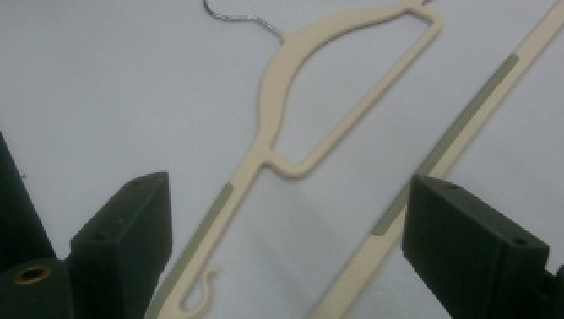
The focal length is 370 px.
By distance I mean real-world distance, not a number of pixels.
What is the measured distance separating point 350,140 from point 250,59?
0.278ft

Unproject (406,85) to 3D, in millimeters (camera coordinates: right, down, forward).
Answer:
(75, -45, 230)

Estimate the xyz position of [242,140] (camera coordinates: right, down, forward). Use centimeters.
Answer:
(-2.3, -1.1, 21.1)

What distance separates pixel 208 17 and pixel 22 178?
0.158 m

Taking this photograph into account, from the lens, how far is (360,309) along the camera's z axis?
0.557 feet

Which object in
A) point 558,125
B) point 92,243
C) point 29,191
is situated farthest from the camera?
point 558,125

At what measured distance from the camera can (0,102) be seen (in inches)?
8.86

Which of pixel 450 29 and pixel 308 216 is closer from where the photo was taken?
pixel 308 216

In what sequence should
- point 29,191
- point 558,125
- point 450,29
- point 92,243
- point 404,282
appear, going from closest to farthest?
point 92,243, point 404,282, point 29,191, point 558,125, point 450,29

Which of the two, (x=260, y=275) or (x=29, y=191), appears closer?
(x=260, y=275)

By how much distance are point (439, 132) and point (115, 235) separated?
19.4 cm

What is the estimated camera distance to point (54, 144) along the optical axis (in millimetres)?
211

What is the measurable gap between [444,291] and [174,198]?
0.145 metres

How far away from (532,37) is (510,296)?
0.770 ft

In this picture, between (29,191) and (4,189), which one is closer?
(29,191)

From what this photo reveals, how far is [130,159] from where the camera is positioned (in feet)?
0.675

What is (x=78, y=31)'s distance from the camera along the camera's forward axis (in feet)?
0.830

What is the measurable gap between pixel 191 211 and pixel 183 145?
4.1 cm

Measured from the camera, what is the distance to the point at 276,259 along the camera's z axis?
0.592 feet

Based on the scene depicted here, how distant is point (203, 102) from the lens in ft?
0.736

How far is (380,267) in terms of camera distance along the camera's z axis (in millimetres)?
179

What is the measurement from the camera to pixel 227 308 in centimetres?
16.9

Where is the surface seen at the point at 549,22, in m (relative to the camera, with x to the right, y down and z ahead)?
(0.172, -0.088, 0.253)
